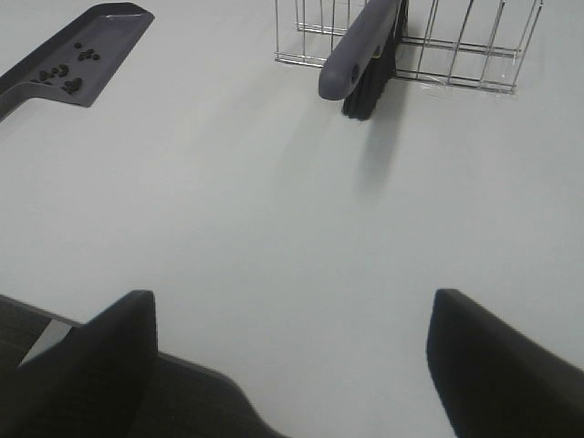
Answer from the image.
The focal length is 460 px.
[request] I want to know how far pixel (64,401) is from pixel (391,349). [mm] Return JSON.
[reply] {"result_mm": 305}
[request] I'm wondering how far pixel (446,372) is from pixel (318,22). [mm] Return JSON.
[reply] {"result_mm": 619}
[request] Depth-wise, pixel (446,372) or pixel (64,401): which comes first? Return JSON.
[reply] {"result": "pixel (64,401)"}
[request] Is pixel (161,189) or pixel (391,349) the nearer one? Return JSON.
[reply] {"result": "pixel (391,349)"}
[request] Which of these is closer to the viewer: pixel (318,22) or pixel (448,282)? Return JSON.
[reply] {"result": "pixel (448,282)"}
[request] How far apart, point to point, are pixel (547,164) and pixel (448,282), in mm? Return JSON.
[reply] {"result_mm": 186}
